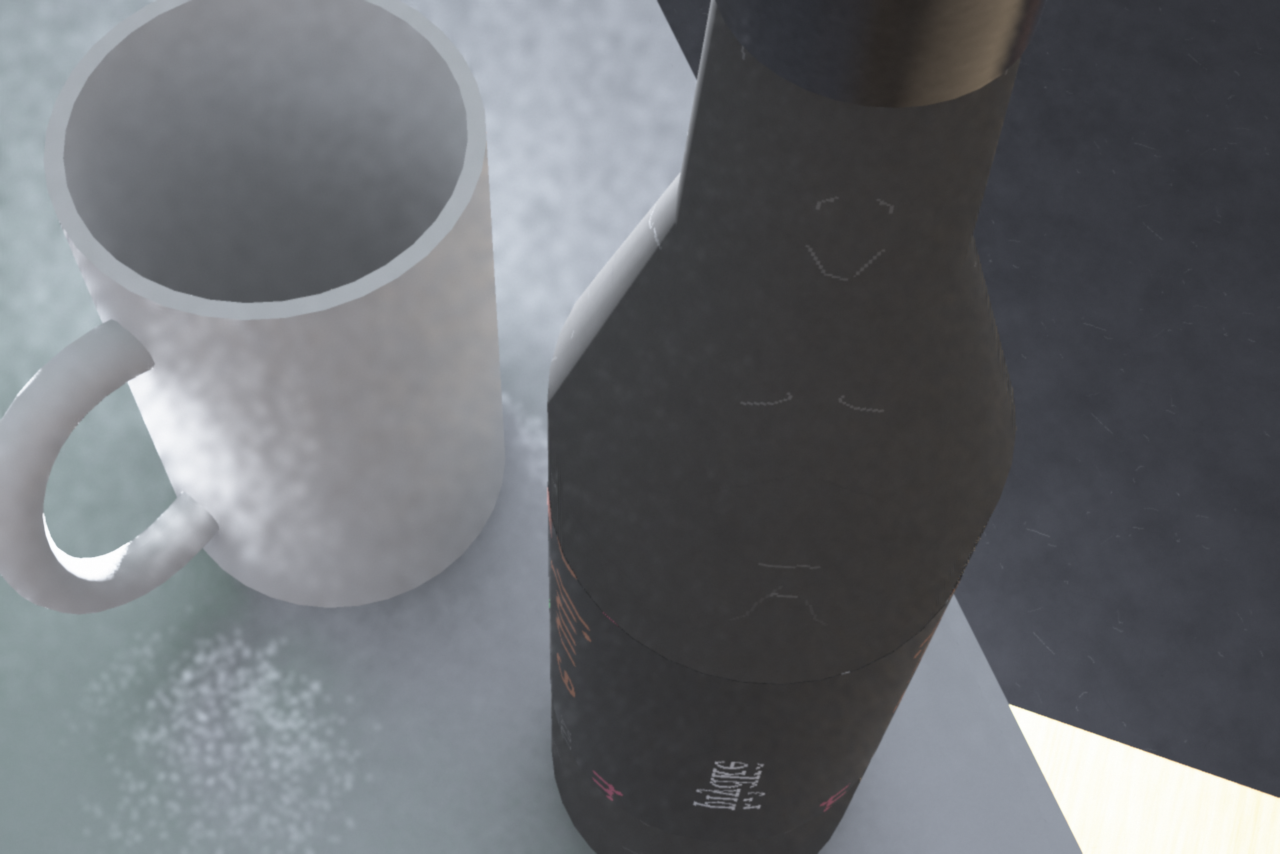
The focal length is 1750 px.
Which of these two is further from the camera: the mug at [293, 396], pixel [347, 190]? pixel [347, 190]
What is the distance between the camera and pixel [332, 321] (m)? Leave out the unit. 0.264
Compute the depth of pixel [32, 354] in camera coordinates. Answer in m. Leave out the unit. 0.381
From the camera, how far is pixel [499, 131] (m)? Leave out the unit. 0.415
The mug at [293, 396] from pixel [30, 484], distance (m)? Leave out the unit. 0.043
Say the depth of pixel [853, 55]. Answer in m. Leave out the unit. 0.144
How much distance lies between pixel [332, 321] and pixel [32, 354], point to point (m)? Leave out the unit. 0.145
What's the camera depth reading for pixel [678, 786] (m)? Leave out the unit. 0.272
